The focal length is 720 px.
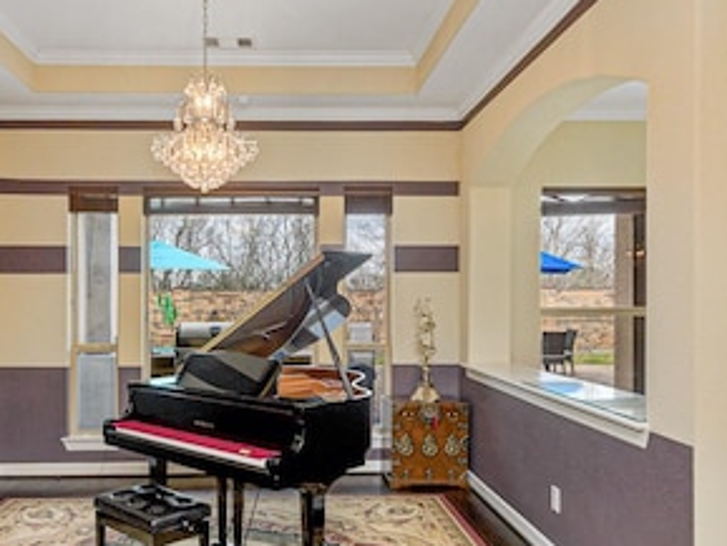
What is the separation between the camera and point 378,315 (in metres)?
6.27

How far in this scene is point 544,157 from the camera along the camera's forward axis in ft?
22.3

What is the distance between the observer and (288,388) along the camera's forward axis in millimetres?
4100

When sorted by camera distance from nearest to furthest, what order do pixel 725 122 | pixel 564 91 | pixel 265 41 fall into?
pixel 725 122 → pixel 564 91 → pixel 265 41

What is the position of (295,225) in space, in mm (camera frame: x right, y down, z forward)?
(-936, -622, 9388)

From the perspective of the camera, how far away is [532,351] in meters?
6.43

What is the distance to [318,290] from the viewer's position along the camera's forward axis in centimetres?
387

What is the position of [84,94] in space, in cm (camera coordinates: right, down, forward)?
(-218, -139, 533)

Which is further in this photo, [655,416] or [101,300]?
[101,300]

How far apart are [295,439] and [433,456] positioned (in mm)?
2554

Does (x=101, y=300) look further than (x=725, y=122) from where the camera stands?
Yes

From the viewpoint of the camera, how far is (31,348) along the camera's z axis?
18.4 feet

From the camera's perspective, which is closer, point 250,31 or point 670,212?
point 670,212

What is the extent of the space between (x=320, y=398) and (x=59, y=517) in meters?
2.19

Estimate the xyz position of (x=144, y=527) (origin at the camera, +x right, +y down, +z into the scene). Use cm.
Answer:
(-100, 115, 316)

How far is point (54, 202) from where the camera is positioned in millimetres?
5660

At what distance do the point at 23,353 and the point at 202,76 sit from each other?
2.68 m

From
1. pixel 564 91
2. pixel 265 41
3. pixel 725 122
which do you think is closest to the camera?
pixel 725 122

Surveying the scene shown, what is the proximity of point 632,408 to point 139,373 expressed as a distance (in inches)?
146

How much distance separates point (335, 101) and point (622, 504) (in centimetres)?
366

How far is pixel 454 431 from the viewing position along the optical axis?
18.9 ft

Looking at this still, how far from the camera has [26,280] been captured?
18.3 ft

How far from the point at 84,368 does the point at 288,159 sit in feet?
8.02
